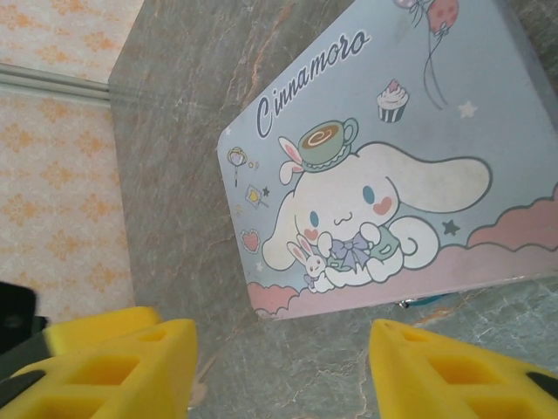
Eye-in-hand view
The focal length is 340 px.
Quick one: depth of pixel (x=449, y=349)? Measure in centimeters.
7.2
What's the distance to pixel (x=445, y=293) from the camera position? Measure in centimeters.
12.6
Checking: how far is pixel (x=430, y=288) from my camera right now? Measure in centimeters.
12.9
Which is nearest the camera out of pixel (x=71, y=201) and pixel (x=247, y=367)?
pixel (x=247, y=367)
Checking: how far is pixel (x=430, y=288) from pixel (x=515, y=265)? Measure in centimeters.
3.1
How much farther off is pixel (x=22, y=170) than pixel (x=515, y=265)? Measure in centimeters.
52.6
